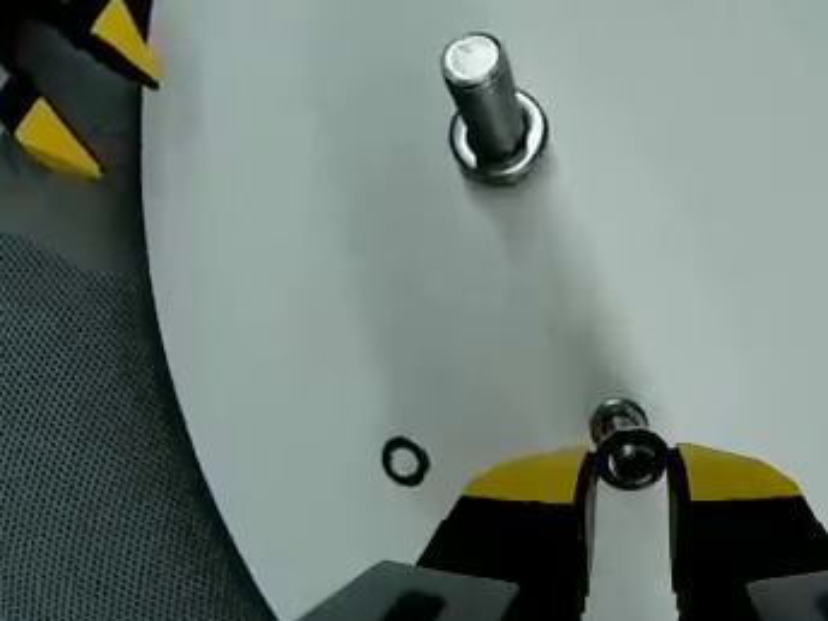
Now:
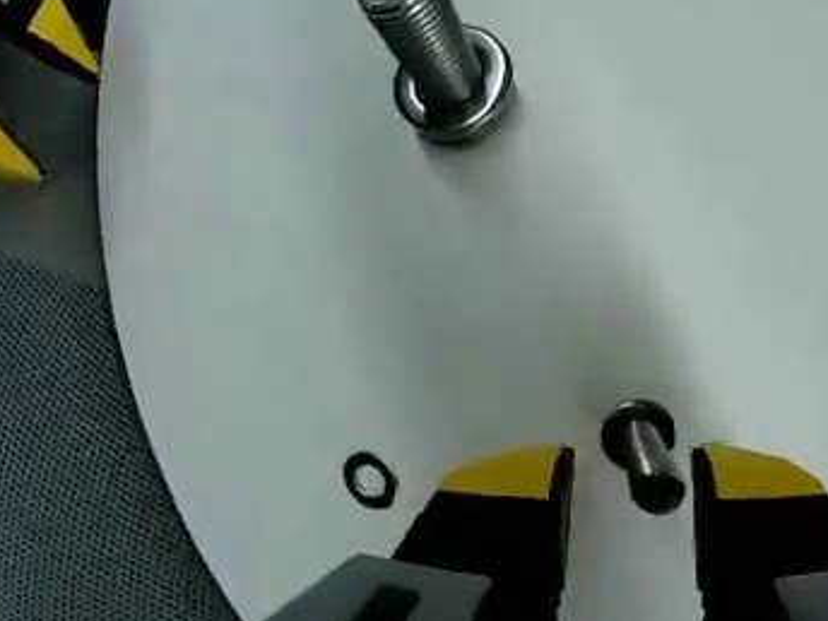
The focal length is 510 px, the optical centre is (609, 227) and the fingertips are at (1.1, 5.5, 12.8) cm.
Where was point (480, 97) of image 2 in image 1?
[521, 150]
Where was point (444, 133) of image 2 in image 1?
[486, 176]
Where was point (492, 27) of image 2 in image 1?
[531, 90]
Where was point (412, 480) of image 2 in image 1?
[440, 462]
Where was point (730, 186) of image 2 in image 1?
[718, 234]
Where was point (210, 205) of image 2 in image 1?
[257, 212]
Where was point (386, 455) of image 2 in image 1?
[420, 440]
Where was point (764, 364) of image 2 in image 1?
[734, 379]
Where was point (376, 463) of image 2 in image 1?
[411, 446]
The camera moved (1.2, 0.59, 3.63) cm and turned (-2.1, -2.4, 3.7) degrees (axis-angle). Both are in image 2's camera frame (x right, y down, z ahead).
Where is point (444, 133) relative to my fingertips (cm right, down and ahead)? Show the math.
Match in image 1: (486, 176)
Lens distortion: too large to triangulate
Estimated depth ≈ 14.6 cm
Right of the camera ≈ -5.0 cm
Down from the camera ≈ -2.8 cm
Offset = (right, down, depth) - fingertips = (-5.0, -2.8, 14.6) - (1.1, 5.5, 12.8) = (-6.1, -8.3, 1.8) cm
Between the fingers? no
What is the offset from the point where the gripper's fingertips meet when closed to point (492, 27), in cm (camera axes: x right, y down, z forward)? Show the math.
Match in image 1: (531, 90)
Lens distortion: too large to triangulate
Estimated depth ≈ 16.6 cm
Right of the camera ≈ -4.1 cm
Down from the camera ≈ -7.0 cm
Offset = (right, down, depth) - fingertips = (-4.1, -7.0, 16.6) - (1.1, 5.5, 12.8) = (-5.2, -12.5, 3.8) cm
Between the fingers? no
